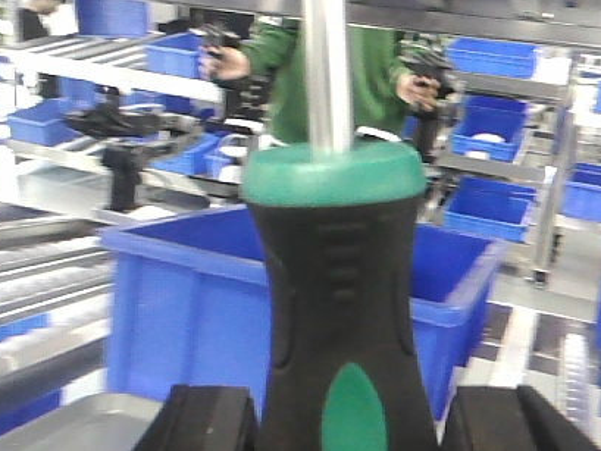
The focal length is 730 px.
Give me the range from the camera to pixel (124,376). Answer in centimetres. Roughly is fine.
Close to 72 centimetres.
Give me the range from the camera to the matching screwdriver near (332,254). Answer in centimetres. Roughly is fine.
Close to 11 centimetres.
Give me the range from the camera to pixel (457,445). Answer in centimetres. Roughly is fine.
Close to 11 centimetres.
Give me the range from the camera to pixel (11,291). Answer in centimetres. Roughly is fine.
Close to 107 centimetres.
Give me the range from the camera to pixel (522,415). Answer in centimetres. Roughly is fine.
Close to 11 centimetres.
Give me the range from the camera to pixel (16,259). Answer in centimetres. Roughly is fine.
Close to 128 centimetres.
